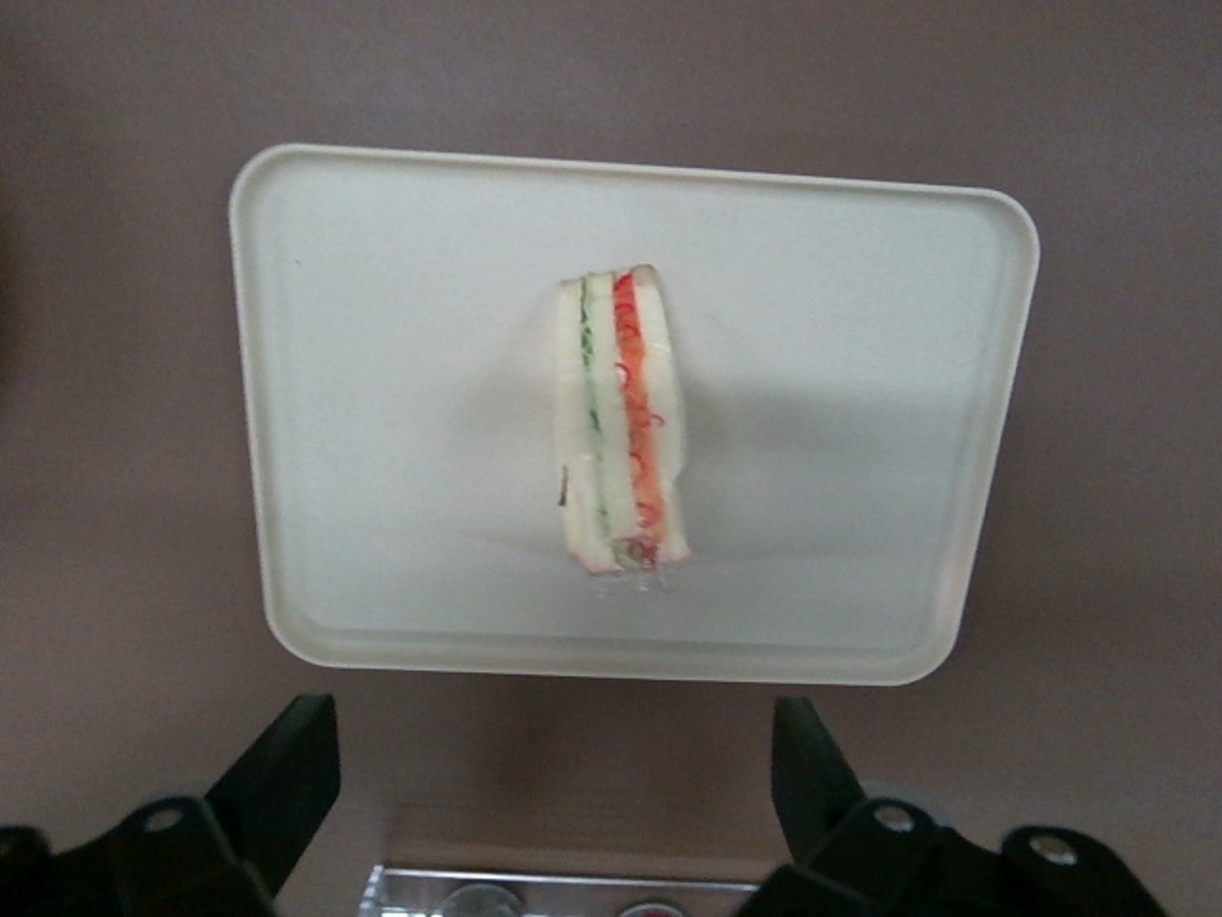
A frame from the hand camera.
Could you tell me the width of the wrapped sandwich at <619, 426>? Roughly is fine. The wrapped sandwich at <619, 426> is approximately 0.06 m in width.
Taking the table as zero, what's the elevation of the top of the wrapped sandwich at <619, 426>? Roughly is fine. Measured up from the table, the highest point of the wrapped sandwich at <619, 426> is at 0.05 m.
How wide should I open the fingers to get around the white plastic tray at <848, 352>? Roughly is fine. The white plastic tray at <848, 352> has a width of 0.27 m.
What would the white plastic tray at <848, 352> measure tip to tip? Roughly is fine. Taking its longest dimension, the white plastic tray at <848, 352> measures about 0.38 m.
